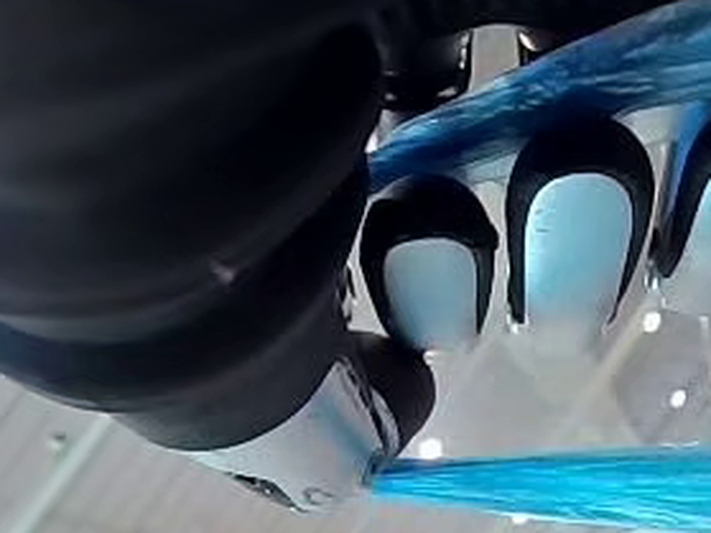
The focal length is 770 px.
Let me check the distance from point [393, 332] to point [477, 263]. Measure in cm. Reply in plain English. Answer: Straight line: 2.2 cm.
Say the depth of point [301, 376]. Measure in cm. Reply in plain English. Answer: 10.0 cm or so.
In terms of distance to the camera, which is greater: point [159, 266] or point [393, 332]? Reply in plain English. Answer: That's point [393, 332].
Judging by depth only, is point [477, 263] nearer to the viewer than point [251, 195]? Answer yes or no. Answer: No
Camera distance of point [253, 307]? Measure in cm. Reply in plain English. Answer: Depth: 8.3 cm.
What's the camera depth reading for point [307, 299]? Measure in cm. Reply in plain English. Answer: Maybe 8.7 cm.
